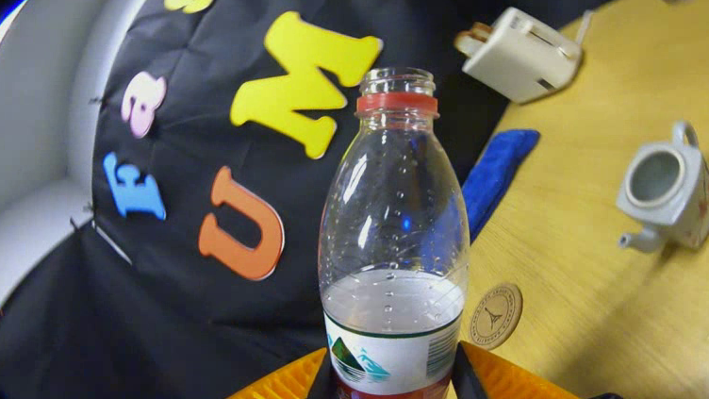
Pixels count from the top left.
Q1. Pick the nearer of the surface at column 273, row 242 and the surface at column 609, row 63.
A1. The surface at column 609, row 63.

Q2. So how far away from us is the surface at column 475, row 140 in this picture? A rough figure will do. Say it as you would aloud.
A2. Fifty-nine centimetres.

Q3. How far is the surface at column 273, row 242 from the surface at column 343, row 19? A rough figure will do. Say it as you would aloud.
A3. Sixty-three centimetres.

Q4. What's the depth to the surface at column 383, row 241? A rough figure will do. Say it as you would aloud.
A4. Nine centimetres.

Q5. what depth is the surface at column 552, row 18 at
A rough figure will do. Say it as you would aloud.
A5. Forty-six centimetres.

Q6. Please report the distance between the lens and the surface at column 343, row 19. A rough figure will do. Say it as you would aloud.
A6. Fifty-six centimetres.

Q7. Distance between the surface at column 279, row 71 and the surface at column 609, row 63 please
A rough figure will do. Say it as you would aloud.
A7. Sixty-six centimetres.

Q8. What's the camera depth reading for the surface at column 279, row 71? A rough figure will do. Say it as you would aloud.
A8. Sixty-three centimetres.

